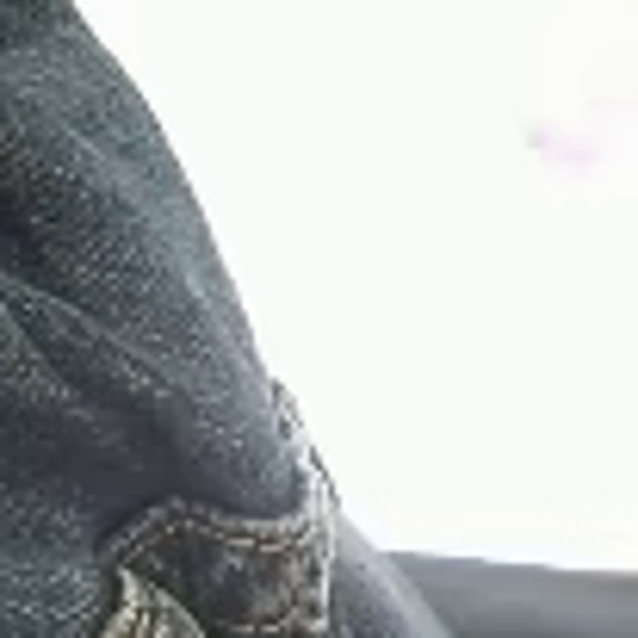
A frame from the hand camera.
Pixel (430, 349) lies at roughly 584 millimeters from the camera.
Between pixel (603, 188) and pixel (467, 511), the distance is 175 millimeters.
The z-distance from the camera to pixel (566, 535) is 576 millimeters.
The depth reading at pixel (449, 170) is 625 millimeters.
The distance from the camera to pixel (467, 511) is 561 millimeters.
